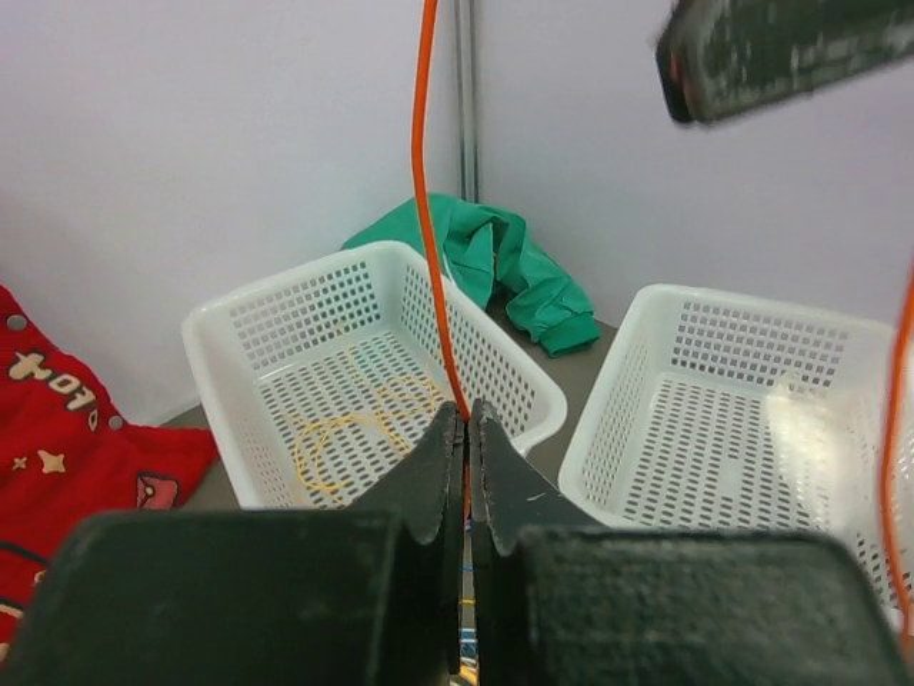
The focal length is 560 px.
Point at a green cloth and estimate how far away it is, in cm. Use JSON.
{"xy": [487, 246], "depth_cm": 73.2}
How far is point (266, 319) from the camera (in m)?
0.634
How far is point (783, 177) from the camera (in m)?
0.585
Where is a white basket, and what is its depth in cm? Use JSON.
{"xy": [731, 415], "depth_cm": 60.6}
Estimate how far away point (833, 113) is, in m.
0.526
